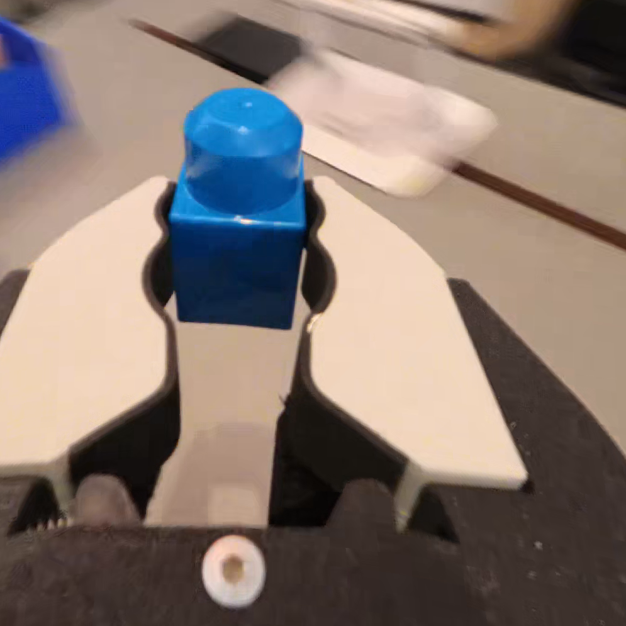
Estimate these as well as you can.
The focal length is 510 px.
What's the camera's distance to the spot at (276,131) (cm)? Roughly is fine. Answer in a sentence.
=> The spot at (276,131) appears at a camera distance of 10 centimeters.
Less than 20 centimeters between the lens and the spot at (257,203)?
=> Yes
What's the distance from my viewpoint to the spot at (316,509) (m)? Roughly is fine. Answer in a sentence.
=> The camera is separated from the spot at (316,509) by 0.35 meters.
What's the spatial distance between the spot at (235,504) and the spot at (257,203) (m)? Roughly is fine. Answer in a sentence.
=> The vector from the spot at (235,504) to the spot at (257,203) has a length of 0.29 meters.
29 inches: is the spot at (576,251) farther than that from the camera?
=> No
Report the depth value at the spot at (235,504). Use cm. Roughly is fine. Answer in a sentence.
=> The camera is separated from the spot at (235,504) by 36 centimeters.
